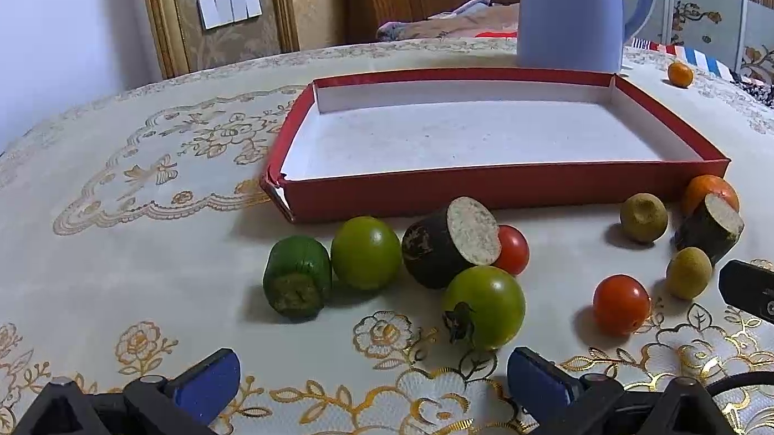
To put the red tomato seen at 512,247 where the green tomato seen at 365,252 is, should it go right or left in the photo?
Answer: left
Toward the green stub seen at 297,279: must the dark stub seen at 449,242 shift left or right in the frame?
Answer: left
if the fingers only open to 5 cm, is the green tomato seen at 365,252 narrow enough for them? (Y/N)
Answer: Y.
